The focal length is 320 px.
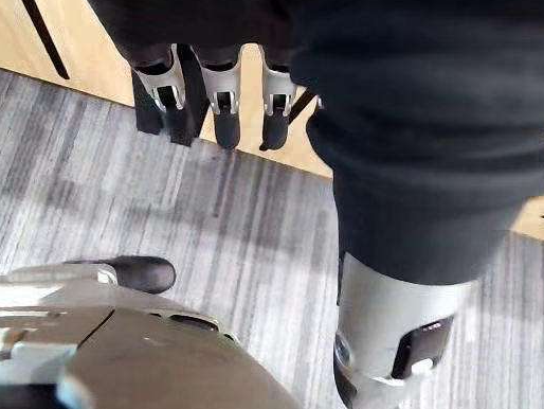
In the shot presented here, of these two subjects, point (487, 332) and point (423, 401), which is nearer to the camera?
point (423, 401)

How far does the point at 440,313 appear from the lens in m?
0.081

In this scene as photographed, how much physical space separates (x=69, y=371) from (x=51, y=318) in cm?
7.0

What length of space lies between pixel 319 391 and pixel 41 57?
0.798 metres

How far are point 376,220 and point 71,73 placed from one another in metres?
0.600

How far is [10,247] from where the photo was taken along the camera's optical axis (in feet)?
1.821

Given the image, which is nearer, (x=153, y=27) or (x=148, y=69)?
(x=153, y=27)

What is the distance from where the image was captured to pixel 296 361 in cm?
67.7

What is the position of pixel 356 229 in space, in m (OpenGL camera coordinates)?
(0.021, -0.006, -0.080)

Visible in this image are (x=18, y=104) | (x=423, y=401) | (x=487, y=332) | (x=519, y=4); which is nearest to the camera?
(x=519, y=4)

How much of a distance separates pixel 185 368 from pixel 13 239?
1.964ft

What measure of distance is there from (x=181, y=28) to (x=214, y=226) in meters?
0.601

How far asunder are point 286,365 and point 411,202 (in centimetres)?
69.3

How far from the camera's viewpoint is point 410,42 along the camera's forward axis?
0.052 m

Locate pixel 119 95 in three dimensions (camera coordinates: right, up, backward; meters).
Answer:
(-0.267, 0.188, -0.560)

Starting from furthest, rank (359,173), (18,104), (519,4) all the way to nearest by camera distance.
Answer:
(18,104) → (359,173) → (519,4)

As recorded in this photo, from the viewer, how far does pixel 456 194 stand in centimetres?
6.3

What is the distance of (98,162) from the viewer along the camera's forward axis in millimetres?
624

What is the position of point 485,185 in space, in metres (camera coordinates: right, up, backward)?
(0.039, 0.003, -0.061)

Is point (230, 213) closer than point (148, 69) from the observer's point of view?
No

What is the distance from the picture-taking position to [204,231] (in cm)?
66.6

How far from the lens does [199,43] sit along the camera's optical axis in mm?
95

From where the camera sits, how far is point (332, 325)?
718 mm
